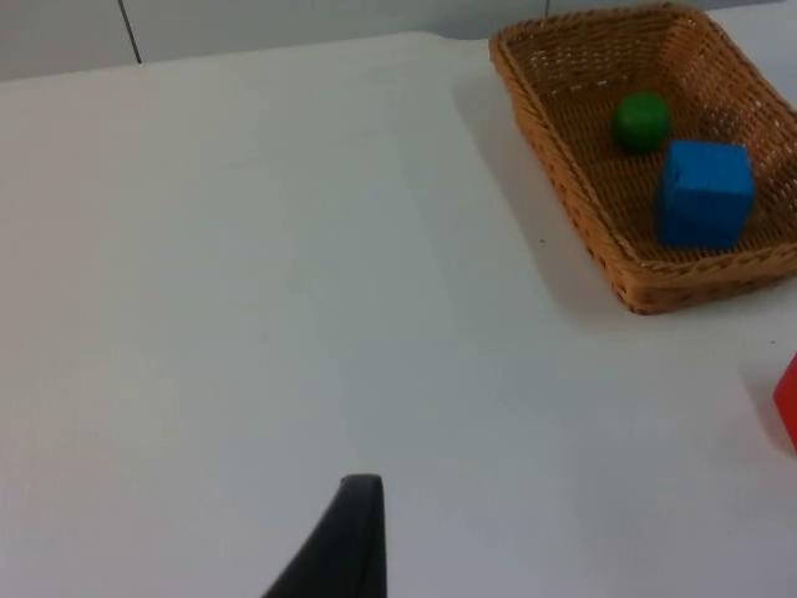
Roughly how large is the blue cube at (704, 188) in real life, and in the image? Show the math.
Physical size ≈ 7.0 cm
Edges: (701, 246), (708, 142)
Size in the image = √((708 − 701)² + (246 − 142)²) = 104 px
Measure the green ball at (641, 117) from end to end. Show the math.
Physical size ≈ 4.4 cm
Edges: (641, 92), (641, 152)
Size in the image = 152 − 92 = 60 px
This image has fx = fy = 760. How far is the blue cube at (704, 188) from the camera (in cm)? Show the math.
Distance from the camera = focal length × physical size / size in the image = 760 × 7.0 / 104 = 51.2 cm
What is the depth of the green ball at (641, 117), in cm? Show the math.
Distance from the camera = focal length × physical size / size in the image = 760 × 4.4 / 60 = 55.7 cm
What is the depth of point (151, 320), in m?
0.52
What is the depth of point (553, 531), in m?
0.41
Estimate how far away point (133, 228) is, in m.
0.58
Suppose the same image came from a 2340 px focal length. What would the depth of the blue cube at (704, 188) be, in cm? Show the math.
Distance from the camera = focal length × physical size / size in the image = 2340 × 7.0 / 104 = 157.5 cm
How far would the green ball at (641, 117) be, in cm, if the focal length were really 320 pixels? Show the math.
Distance from the camera = focal length × physical size / size in the image = 320 × 4.4 / 60 = 23.5 cm
